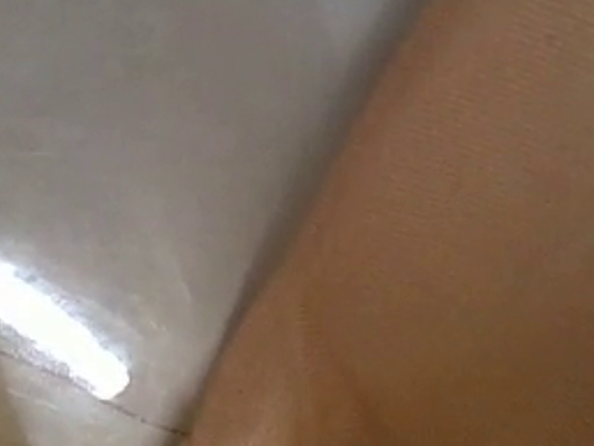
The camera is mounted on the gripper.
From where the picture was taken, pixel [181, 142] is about 0.07 m away.
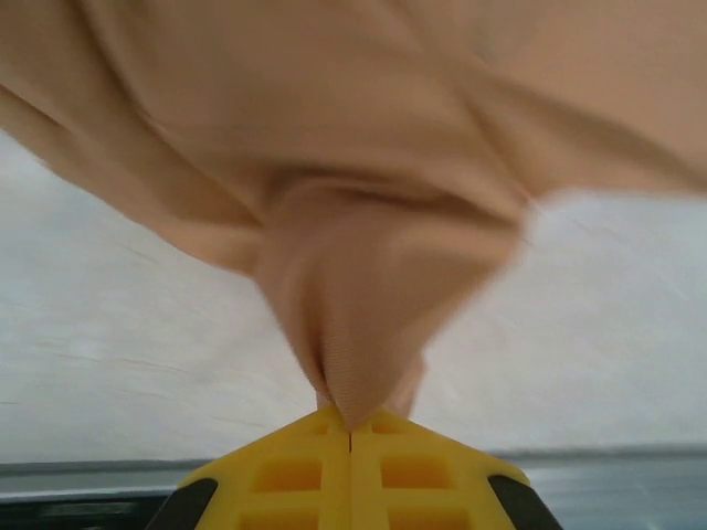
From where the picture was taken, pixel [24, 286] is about 0.14 m away.
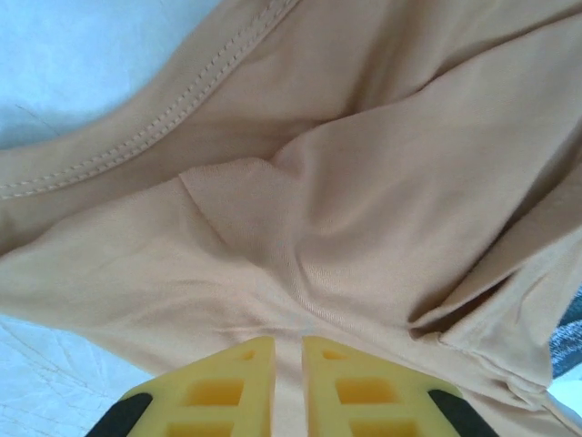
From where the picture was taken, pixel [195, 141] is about 0.11 m away.
